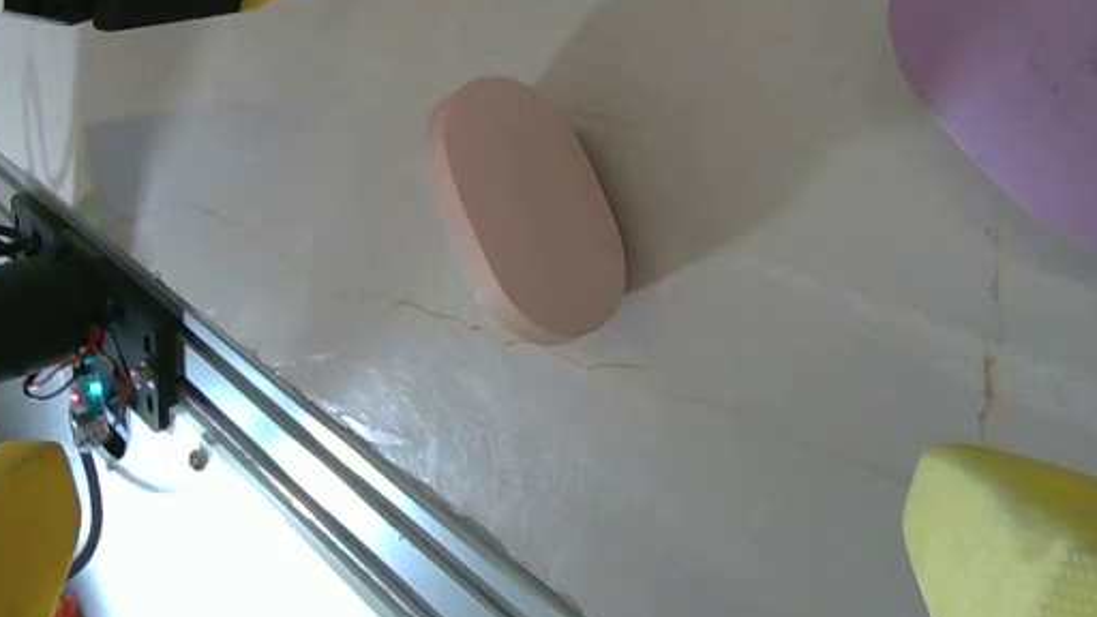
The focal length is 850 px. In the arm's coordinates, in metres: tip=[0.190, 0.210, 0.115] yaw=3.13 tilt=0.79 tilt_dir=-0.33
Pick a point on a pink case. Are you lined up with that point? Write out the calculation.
Pink case: at (528, 208)
Going straight down, the gripper lands at: (855, 263)
Gap right in the image ≈ -0.054 m
Gap up in the image ≈ 0.008 m
Image right, in the arm's axes = (cos(yaw), sin(yaw)) = (cos(3.13), sin(3.13)) = (-1.000, 0.012)
Image up, in the arm's axes = (-sin(yaw), cos(yaw)) = (-0.012, -1.000)
Move = gap right · image right + gap up · image up = -0.054 · (-1.000, 0.012) + 0.008 · (-0.012, -1.000) = (0.054, -0.009) m
Goal = tip + move = (0.190, 0.210) + (0.054, -0.009) = (0.244, 0.201) m
Distance to move = √(0.054² + (-0.009)²) = 0.055 m
Lined up (within 0.02 m)? 0.055 ≥ 0.02, so no
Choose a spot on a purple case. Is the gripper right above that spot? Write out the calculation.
Purple case: at (1050, 48)
Going straight down, the gripper lands at: (855, 263)
Gap right in the image ≈ 0.032 m
Gap up in the image ≈ 0.046 m
Image right, in the arm's axes = (cos(yaw), sin(yaw)) = (cos(3.13), sin(3.13)) = (-1.000, 0.012)
Image up, in the arm's axes = (-sin(yaw), cos(yaw)) = (-0.012, -1.000)
Move = gap right · image right + gap up · image up = 0.032 · (-1.000, 0.012) + 0.046 · (-0.012, -1.000) = (-0.033, -0.046) m
Goal = tip + move = (0.190, 0.210) + (-0.033, -0.046) = (0.157, 0.164) m
Distance to move = √((-0.033)² + (-0.046)²) = 0.057 m
Lined up (within 0.02 m)? 0.057 ≥ 0.02, so no
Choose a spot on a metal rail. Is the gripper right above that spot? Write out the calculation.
Metal rail: at (292, 463)
Going straight down, the gripper lands at: (855, 263)
Gap right in the image ≈ -0.218 m
Gap up in the image ≈ -0.143 m
Image right, in the arm's axes = (cos(yaw), sin(yaw)) = (cos(3.13), sin(3.13)) = (-1.000, 0.012)
Image up, in the arm's axes = (-sin(yaw), cos(yaw)) = (-0.012, -1.000)
Move = gap right · image right + gap up · image up = -0.218 · (-1.000, 0.012) + (-0.143) · (-0.012, -1.000) = (0.220, 0.140) m
Goal = tip + move = (0.190, 0.210) + (0.220, 0.140) = (0.410, 0.350) m
Distance to move = √(0.220² + 0.140²) = 0.261 m
Lined up (within 0.02 m)? 0.261 ≥ 0.02, so no
